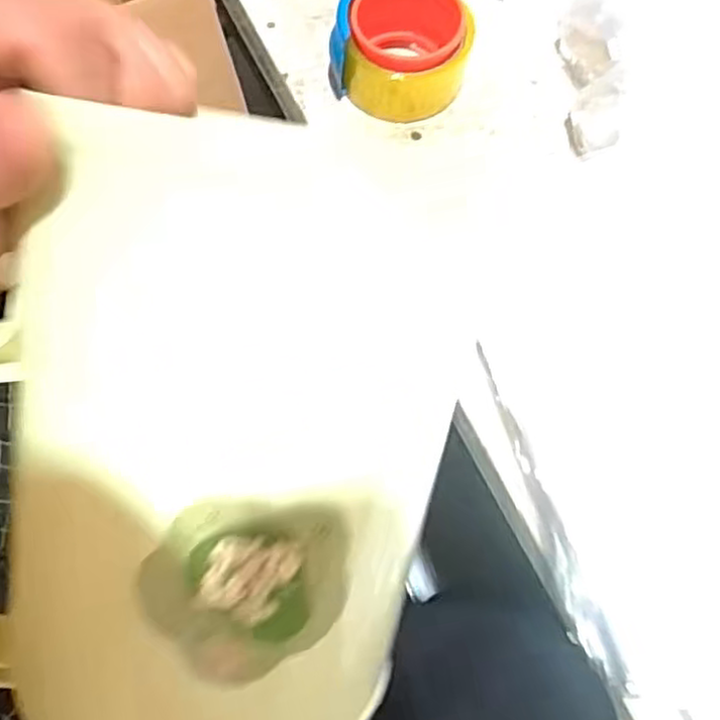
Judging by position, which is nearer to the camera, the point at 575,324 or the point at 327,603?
the point at 327,603

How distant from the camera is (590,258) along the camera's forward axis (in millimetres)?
486

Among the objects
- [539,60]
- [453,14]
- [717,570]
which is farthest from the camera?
[539,60]

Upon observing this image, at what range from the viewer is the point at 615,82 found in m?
0.49

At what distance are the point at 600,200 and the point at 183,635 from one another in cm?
40.9

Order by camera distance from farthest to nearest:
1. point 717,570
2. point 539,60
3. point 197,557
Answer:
point 539,60
point 717,570
point 197,557

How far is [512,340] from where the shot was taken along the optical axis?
19.04 inches

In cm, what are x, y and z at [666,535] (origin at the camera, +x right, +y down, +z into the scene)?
(17.8, 10.3, 45.1)

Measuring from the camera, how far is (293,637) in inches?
7.26

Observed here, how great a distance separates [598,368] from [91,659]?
366 millimetres

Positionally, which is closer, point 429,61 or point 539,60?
point 429,61

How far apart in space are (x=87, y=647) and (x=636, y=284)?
1.315ft

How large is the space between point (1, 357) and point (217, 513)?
0.09m

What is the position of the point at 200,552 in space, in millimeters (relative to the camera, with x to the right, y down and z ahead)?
(-38, 45, 166)

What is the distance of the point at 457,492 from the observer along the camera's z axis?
0.59 meters

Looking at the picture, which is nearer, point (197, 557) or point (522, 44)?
point (197, 557)

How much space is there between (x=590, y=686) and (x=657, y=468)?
139 mm

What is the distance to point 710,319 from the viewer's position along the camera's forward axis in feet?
1.64

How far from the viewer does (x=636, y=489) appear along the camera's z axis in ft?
1.51

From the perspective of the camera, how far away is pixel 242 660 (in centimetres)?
18.1

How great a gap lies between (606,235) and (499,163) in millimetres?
94

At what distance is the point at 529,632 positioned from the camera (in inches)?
14.98

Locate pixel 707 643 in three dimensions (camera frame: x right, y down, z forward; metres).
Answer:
(0.187, 0.154, 0.424)
